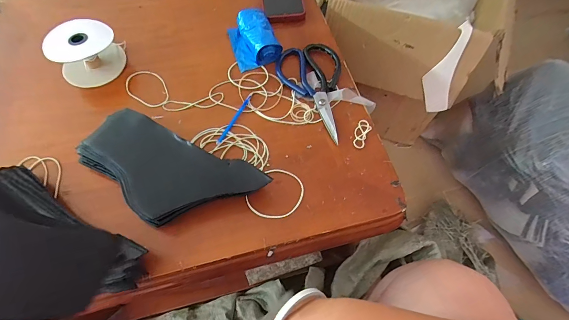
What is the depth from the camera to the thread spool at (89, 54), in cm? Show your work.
Edges: (43, 53), (126, 54)
Real size parallel to the image plane ≈ 13.6 cm
Size in pixels = √((126 - 43)² + (54 - 53)²) = 83 px
Focal length ≈ 310 px
Distance from the camera = focal length · real size / size in pixels = 310 · 13.6 / 83 = 50.8 cm
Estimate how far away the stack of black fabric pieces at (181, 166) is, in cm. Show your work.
Edges: (106, 117), (262, 188)
Real size parallel to the image plane ≈ 22.4 cm
Size in pixels = √((262 - 106)² + (188 - 117)²) = 171 px
Distance from the camera = focal length · real size / size in pixels = 310 · 22.4 / 171 = 40.6 cm
